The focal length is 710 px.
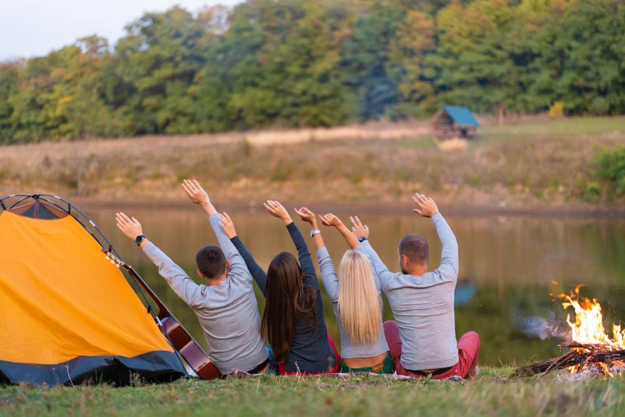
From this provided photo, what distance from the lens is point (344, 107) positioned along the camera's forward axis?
47.3 meters

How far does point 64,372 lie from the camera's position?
5.42 meters

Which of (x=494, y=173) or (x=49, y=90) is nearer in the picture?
(x=494, y=173)

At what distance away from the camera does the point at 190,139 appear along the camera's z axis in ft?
147

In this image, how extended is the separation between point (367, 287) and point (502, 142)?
28606mm

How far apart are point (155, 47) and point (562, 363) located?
2047 inches

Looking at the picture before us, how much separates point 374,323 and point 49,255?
2877 millimetres

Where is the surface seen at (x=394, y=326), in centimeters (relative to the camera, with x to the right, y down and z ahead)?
(68, 98, 592)

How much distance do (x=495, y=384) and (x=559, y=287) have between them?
868 centimetres

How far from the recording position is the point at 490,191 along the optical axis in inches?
1150

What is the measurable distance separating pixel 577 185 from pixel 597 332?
75.5 feet

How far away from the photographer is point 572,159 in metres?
28.9

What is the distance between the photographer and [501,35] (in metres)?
43.2

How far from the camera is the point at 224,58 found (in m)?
51.7

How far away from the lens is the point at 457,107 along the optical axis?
35500 mm

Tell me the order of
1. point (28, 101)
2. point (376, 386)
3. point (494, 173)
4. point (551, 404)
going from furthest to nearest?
point (28, 101) → point (494, 173) → point (376, 386) → point (551, 404)

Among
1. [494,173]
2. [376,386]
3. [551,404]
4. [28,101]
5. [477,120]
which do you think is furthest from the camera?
[28,101]

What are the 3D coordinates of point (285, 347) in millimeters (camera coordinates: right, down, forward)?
(-208, 1064, 5445)

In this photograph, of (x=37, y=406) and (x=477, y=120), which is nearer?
(x=37, y=406)

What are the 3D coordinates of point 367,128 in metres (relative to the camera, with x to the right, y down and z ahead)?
(3.27, -4.73, 41.97)

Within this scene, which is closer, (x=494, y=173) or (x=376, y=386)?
(x=376, y=386)

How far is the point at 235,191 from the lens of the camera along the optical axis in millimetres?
35062

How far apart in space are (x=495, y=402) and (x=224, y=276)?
241cm
